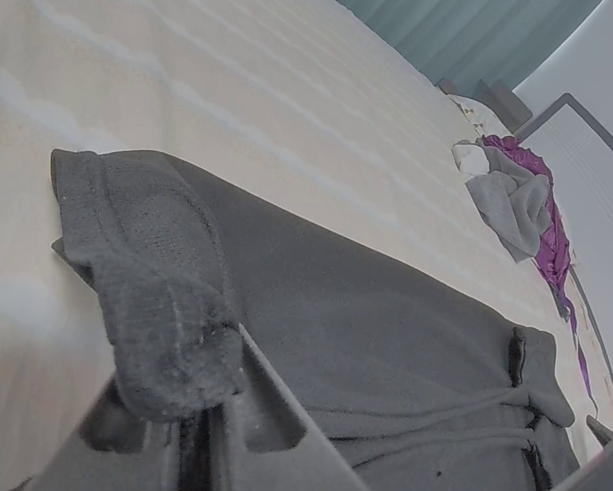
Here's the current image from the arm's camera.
* **range to the point at x=25, y=43 (centimeters):** 10.7
* **point-to-point distance the point at x=206, y=45–the point at x=396, y=89 (centimeters):** 53.2
* **which nearer the point at x=151, y=165 or the point at x=396, y=89:** point at x=151, y=165
* **the point at x=423, y=381 camera depth (centimeters):** 19.5
* **the point at x=336, y=393 camera distance (centimeters):** 14.6
* **viewer distance to the point at x=206, y=45 (centimeters):** 22.8
* **the point at x=168, y=193 distance from viewpoint (centimeters):** 10.9
* **distance between the point at x=423, y=381 and the point at x=336, y=393 (centimeters):** 7.4
